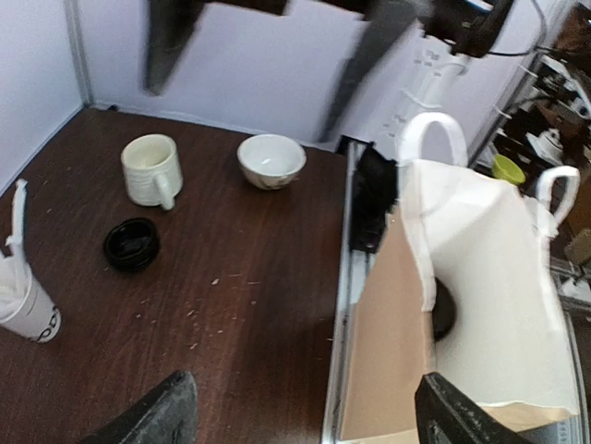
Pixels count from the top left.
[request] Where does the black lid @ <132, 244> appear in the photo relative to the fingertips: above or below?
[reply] above
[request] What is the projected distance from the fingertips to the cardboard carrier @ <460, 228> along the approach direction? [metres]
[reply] 0.233
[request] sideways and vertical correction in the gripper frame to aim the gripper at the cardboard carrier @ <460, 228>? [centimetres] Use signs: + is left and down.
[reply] (-17.4, 4.3)
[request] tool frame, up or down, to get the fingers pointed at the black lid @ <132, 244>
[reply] down
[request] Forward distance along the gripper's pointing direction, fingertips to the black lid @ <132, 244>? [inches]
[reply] 12.2
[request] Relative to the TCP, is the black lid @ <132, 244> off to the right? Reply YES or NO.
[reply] NO
